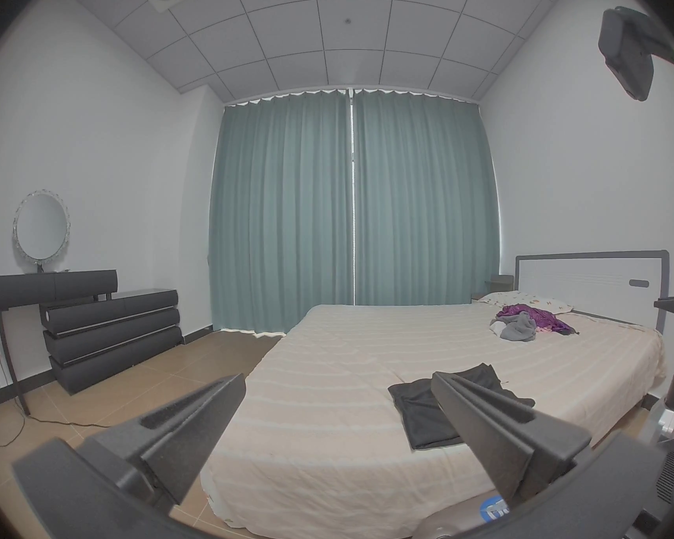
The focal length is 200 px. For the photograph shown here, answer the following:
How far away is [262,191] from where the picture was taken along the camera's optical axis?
6.779 ft

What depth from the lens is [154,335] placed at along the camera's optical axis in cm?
134.0

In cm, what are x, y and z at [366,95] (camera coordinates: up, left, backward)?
(206.0, -33.6, -196.9)

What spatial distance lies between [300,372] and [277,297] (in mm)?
1593

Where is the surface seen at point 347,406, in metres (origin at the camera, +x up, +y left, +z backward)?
(-0.314, -0.025, -0.406)

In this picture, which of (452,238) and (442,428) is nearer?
(442,428)

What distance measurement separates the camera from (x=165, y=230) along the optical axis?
1.66m

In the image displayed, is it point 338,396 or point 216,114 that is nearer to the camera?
point 338,396

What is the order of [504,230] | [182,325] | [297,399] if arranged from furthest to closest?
[504,230] → [182,325] → [297,399]

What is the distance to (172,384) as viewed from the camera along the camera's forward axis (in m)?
0.98

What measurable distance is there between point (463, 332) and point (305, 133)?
93.28 inches

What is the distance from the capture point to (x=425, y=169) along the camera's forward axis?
6.368 feet

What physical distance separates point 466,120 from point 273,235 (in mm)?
2676

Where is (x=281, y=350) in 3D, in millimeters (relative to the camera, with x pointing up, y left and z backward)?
(-304, 209, -716)

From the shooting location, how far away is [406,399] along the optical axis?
0.40 metres

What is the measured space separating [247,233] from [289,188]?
656mm

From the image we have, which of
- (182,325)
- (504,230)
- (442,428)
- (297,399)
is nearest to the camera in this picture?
(442,428)

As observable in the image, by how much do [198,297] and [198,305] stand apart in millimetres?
81

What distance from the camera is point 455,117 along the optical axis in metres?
1.90

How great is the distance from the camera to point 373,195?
1977 mm

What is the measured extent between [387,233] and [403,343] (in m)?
1.37

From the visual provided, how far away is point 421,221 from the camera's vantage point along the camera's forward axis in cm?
195.5
